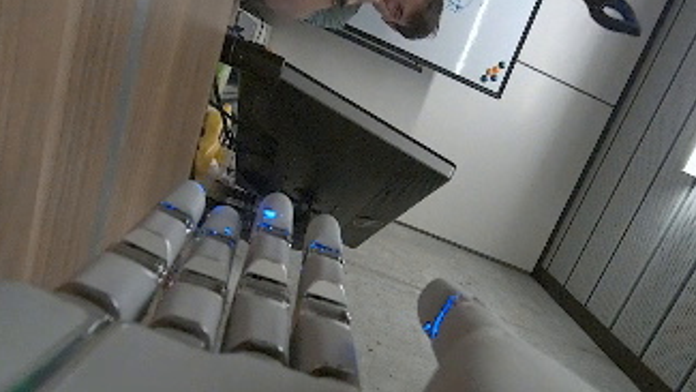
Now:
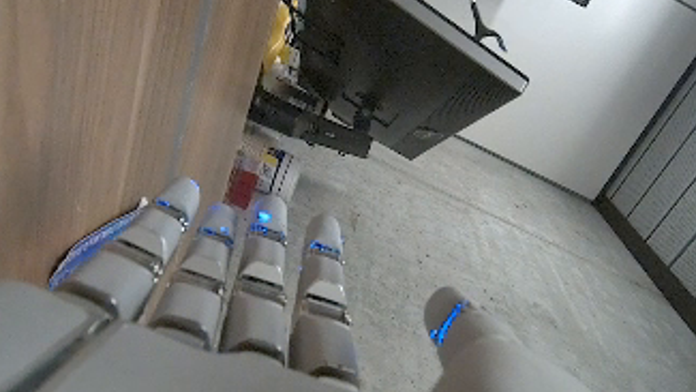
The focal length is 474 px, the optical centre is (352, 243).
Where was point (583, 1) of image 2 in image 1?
[497, 94]
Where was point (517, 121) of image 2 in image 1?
[450, 204]
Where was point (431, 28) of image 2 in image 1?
[359, 124]
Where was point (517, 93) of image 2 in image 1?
[446, 178]
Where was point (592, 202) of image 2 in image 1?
[530, 274]
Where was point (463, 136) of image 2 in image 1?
[403, 221]
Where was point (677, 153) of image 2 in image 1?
[599, 221]
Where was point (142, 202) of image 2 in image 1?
hidden
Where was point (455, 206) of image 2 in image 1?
[401, 290]
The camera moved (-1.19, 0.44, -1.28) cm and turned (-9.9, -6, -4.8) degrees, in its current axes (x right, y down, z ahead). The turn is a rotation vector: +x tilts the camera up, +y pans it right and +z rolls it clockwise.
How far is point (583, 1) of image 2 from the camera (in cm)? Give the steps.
Same point in image 1: (497, 94)
Lens distortion: small, but non-square pixels can throw off triangulation
Depth ≈ 188.8 cm
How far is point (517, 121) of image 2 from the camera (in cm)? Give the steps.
Same point in image 1: (450, 204)
Lens distortion: small, but non-square pixels can throw off triangulation
Depth ≈ 225.3 cm
